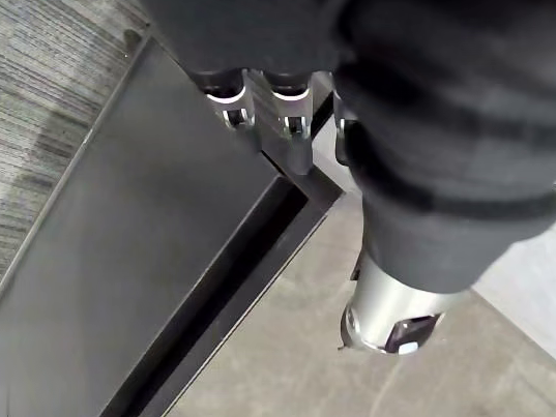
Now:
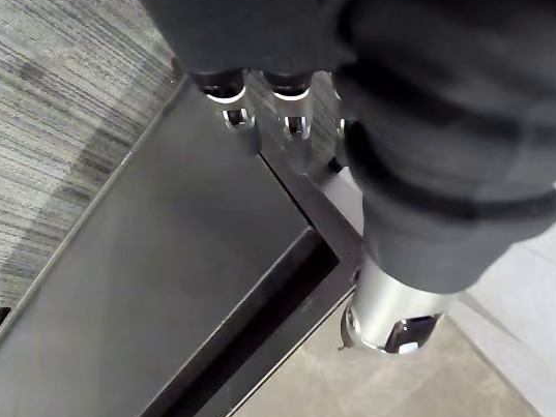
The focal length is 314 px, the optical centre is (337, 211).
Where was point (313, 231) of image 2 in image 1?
[283, 178]
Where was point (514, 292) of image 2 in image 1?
hidden
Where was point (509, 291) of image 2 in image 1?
hidden
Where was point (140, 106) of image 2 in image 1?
[95, 84]
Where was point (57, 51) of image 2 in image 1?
[0, 29]
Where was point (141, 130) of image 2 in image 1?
[99, 110]
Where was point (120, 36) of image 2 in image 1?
[66, 10]
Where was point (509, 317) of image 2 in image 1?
hidden
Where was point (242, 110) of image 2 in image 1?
on the gripper
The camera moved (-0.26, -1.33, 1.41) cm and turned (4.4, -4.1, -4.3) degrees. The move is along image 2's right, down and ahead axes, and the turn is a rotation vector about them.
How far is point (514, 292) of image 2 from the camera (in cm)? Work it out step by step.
Same point in image 1: hidden, so can't triangulate
Depth by eye ≈ 46.3 cm
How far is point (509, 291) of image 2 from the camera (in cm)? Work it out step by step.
Same point in image 1: hidden, so can't triangulate
Depth by eye ≈ 46.6 cm
